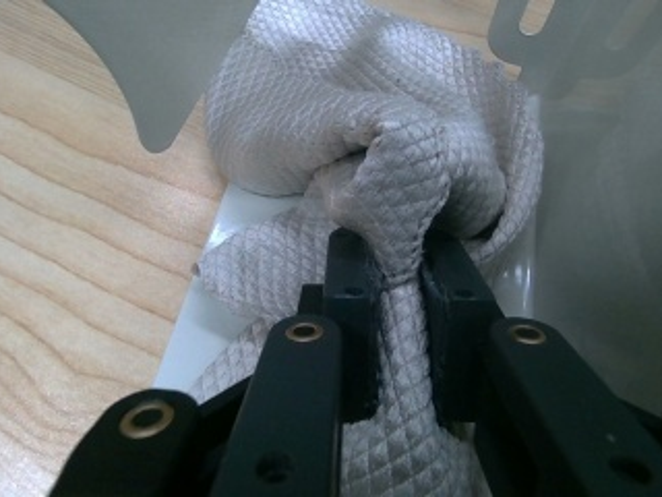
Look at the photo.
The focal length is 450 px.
the spot at pixel 58,301 depth value (inches) ... 4.5
the spot at pixel 9,108 z distance from camera (inches) ... 5.5
the spot at pixel 23,110 compared to the spot at pixel 5,429, nearer ... spot at pixel 5,429
viewer distance to the spot at pixel 63,388 (inches) ... 4.1
